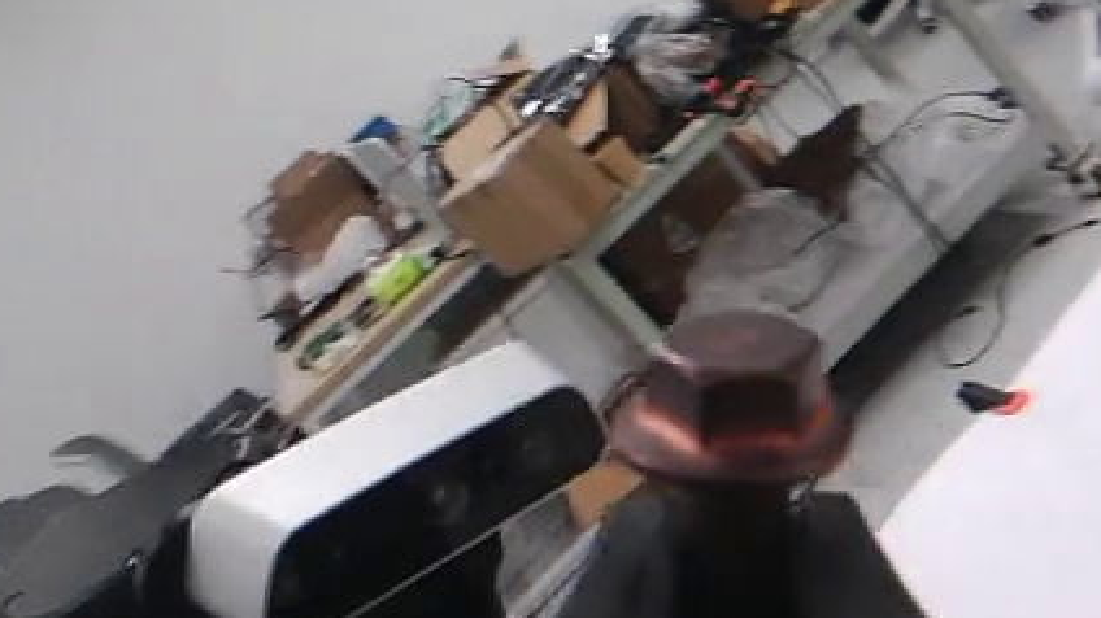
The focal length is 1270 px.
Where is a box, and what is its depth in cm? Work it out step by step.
Pixel: (538, 196)
Opposite edges: (481, 247), (585, 153)
Span in pixels = √((585 − 481)² + (247 − 153)²) = 140 px
Actual span ≈ 24.6 cm
Distance from the camera = focal length × actual span ÷ span in pixels = 1270 × 24.6 ÷ 140 = 223.2 cm
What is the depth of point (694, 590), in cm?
10.2
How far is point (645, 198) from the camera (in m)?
2.147
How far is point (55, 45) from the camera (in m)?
2.840
